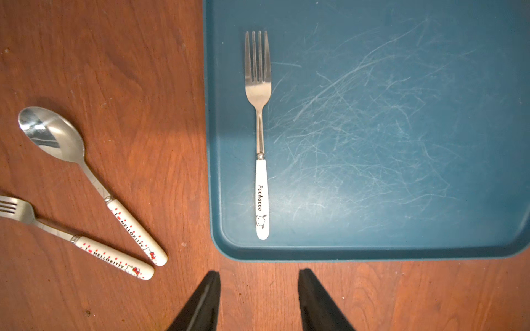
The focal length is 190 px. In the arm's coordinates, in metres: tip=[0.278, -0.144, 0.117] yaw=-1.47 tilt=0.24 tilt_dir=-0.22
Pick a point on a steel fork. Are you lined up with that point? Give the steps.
Steel fork: pixel (256, 70)
Spot straight below the gripper: (255, 199)
Gap right in the image ≈ 0.004 m
Gap up in the image ≈ 0.111 m
Image right, in the arm's axes = (cos(yaw), sin(yaw)) = (cos(-1.47), sin(-1.47)) = (0.101, -0.995)
Image up, in the arm's axes = (-sin(yaw), cos(yaw)) = (0.995, 0.101)
Move = gap right × image right + gap up × image up = 0.004 × (0.101, -0.995) + 0.111 × (0.995, 0.101) = (0.111, 0.007) m
New position = tip + move = (0.278, -0.144) + (0.111, 0.007) = (0.389, -0.137) m
Distance to move = √(0.111² + 0.007²) = 0.111 m
Lined up (within 0.02 m)? 0.111 ≥ 0.02, so no
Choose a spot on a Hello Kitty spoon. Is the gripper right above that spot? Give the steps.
Hello Kitty spoon: pixel (50, 131)
Spot straight below the gripper: (255, 199)
Gap right in the image ≈ -0.171 m
Gap up in the image ≈ 0.065 m
Image right, in the arm's axes = (cos(yaw), sin(yaw)) = (cos(-1.47), sin(-1.47)) = (0.101, -0.995)
Image up, in the arm's axes = (-sin(yaw), cos(yaw)) = (0.995, 0.101)
Move = gap right × image right + gap up × image up = -0.171 × (0.101, -0.995) + 0.065 × (0.995, 0.101) = (0.047, 0.177) m
New position = tip + move = (0.278, -0.144) + (0.047, 0.177) = (0.325, 0.033) m
Distance to move = √(0.047² + 0.177²) = 0.183 m
Lined up (within 0.02 m)? 0.183 ≥ 0.02, so no
